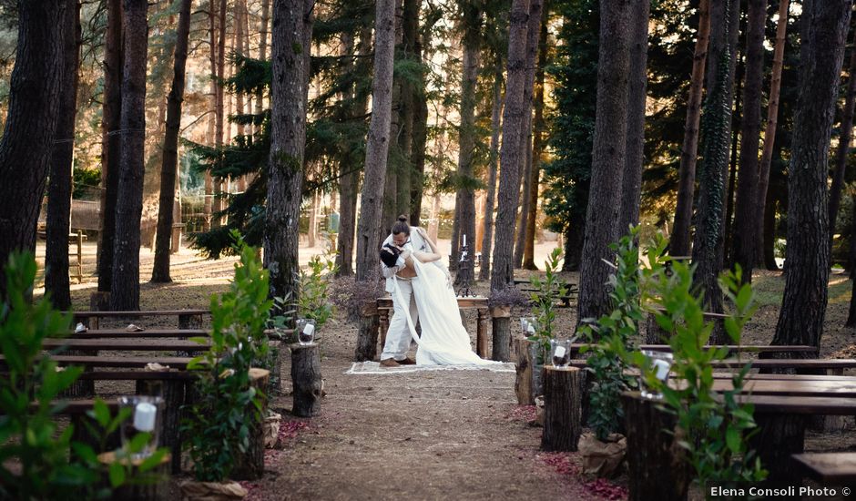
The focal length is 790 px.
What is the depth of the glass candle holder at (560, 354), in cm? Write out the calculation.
Opposite edges: (560, 339), (560, 367)
Physical size: about 21.2 cm
Size in the image = 367 - 339 = 28 px
Depth = focal length * physical size / size in the image = 790 * 21.2 / 28 = 598.1 cm
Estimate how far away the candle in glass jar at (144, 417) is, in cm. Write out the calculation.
Opposite edges: (144, 401), (144, 432)
Physical size: about 13.8 cm
Size in the image = 432 - 401 = 31 px
Depth = focal length * physical size / size in the image = 790 * 13.8 / 31 = 351.7 cm
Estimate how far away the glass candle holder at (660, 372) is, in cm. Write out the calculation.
Opposite edges: (656, 350), (656, 399)
Physical size: about 26.9 cm
Size in the image = 399 - 350 = 49 px
Depth = focal length * physical size / size in the image = 790 * 26.9 / 49 = 433.7 cm
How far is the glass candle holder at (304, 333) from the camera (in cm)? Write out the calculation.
Opposite edges: (305, 318), (305, 345)
Physical size: about 25.6 cm
Size in the image = 345 - 318 = 27 px
Depth = focal length * physical size / size in the image = 790 * 25.6 / 27 = 749.0 cm
